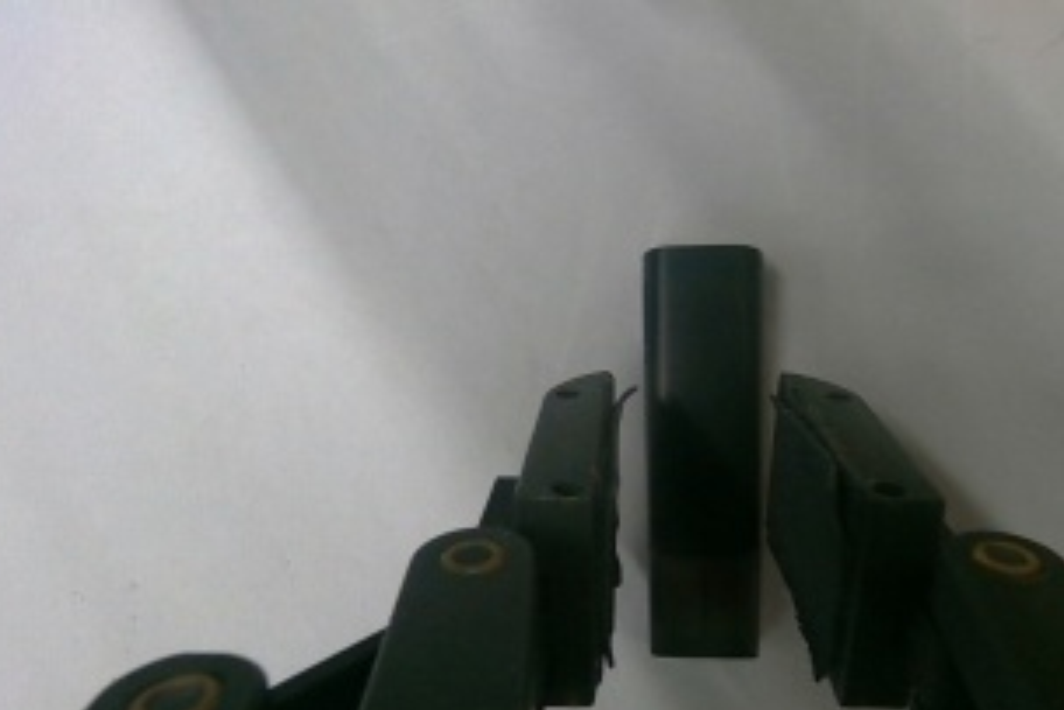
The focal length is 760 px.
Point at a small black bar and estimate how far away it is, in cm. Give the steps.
Pixel: (701, 449)
Edge pixels: (703, 246), (703, 655)
Size in the image = 655 − 246 = 409 px
Physical size ≈ 6.0 cm
Distance from the camera = focal length × physical size ÷ size in the image = 760 × 6.0 ÷ 409 = 11.1 cm
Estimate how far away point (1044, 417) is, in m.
0.12
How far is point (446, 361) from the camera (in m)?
0.13
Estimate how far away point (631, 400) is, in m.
0.12
